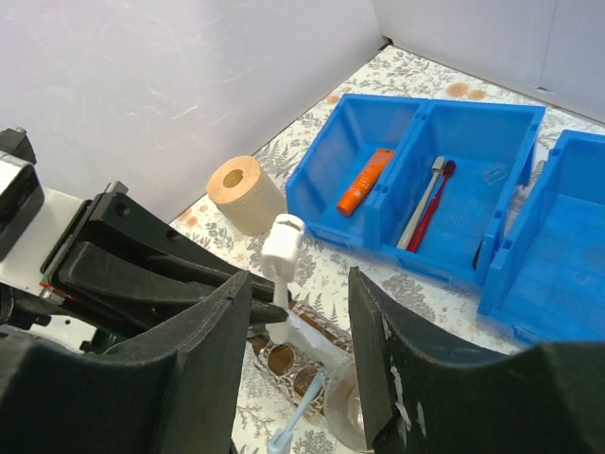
Give me the range from the camera to the point at (579, 325). Report lengths in centimetres. Roughly is fine. Tell me briefly.
Answer:
Roughly 42 cm from the viewpoint.
please estimate depth for the point at (353, 119)
Report lengths in centimetres. Roughly is fine. Tell me briefly.
Answer:
Roughly 65 cm from the viewpoint.
What's the as-the-crow-flies distance from the point at (452, 134) to the point at (356, 95)? Report lengths in centimetres. Roughly is fine. Tell me briefly.
Answer:
Somewhere around 17 cm.
What is the direct line distance between the point at (60, 241) and the point at (353, 119)? Report lengths in centimetres. Roughly is fine. Tell me briefly.
Answer:
Best guess: 54 cm.
what is distance of the point at (571, 113) to the camera
Report lengths in centimetres. Roughly is fine. Tell me briefly.
Answer:
Close to 58 cm.
In terms of distance from the camera, by what margin does the point at (452, 134) exceed the point at (60, 241)? Report lengths in centimetres. Roughly is fine. Tell me briefly.
Answer:
Estimated 37 cm.
How far do you reckon the point at (571, 113) is from the point at (449, 87)? Report lengths in centimetres. Roughly is fine. Tell me briefly.
Answer:
Approximately 21 cm.
